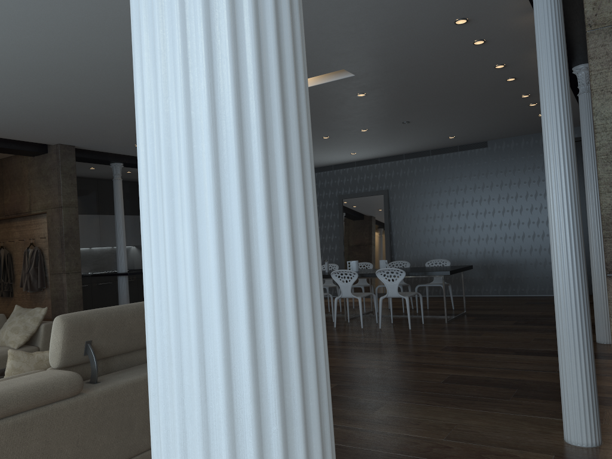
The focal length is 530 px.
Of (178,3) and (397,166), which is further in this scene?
(397,166)

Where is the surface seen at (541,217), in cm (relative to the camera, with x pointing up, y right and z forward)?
(21, 432, 975)

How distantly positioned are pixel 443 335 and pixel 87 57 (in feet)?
16.1

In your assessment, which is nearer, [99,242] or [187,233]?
[187,233]

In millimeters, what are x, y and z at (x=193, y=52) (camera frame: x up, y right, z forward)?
(150, -95, 451)

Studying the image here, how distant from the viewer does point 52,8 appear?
3752 millimetres

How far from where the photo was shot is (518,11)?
14.2 ft

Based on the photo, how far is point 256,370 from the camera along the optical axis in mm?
442

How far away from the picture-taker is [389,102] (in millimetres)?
6916

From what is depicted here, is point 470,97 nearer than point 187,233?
No

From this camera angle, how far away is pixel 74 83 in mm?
5391

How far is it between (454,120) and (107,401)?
23.1 feet

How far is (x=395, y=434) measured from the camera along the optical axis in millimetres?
3284

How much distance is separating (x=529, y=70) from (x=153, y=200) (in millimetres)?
6305

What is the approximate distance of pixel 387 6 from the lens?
13.4ft

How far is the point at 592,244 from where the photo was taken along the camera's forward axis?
18.1ft

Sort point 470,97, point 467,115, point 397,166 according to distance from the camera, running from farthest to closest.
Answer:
point 397,166 > point 467,115 > point 470,97

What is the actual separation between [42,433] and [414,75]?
4974 millimetres

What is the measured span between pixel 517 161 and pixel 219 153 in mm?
10407

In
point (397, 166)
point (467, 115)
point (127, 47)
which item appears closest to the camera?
point (127, 47)

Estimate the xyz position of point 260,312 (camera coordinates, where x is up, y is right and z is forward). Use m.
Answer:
(-0.07, -0.04, 0.45)

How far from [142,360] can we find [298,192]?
112 inches

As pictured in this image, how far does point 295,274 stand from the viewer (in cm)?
47
